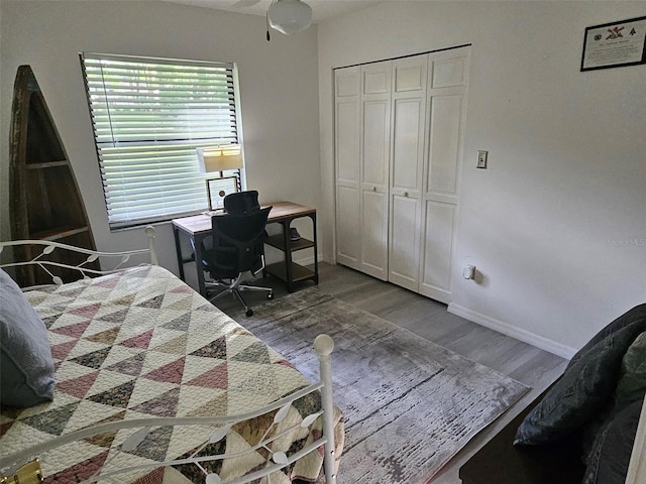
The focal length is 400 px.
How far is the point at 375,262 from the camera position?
155 inches

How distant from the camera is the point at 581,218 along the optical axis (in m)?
2.40

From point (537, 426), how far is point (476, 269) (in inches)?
73.4

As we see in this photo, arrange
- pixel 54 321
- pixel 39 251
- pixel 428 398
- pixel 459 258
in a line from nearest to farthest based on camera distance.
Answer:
pixel 54 321, pixel 428 398, pixel 39 251, pixel 459 258

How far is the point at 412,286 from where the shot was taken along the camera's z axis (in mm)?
3629

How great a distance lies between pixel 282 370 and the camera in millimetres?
1481

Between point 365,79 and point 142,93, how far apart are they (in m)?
1.89

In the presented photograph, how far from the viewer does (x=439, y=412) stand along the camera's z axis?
213 centimetres

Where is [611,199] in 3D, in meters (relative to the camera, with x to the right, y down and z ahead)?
(1.64, -0.24, 2.27)

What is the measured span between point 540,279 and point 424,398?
1.17 metres

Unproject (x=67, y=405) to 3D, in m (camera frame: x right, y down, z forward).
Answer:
(-0.84, 0.54, 1.31)

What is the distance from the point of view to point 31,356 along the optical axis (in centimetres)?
130

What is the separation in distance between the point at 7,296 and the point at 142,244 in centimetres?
195

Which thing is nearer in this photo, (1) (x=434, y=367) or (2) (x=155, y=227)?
(1) (x=434, y=367)

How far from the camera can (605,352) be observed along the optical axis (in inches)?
47.6

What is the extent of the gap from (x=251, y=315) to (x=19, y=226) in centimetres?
169

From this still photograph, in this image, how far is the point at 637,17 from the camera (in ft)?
6.70

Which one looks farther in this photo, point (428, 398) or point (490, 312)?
point (490, 312)

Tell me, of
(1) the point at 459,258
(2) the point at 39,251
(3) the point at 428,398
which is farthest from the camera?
(1) the point at 459,258

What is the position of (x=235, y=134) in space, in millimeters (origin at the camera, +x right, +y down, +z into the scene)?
(-820, -1010, 3744)

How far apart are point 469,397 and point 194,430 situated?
1.63m

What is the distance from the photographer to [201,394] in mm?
1352

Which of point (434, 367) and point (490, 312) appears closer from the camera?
point (434, 367)
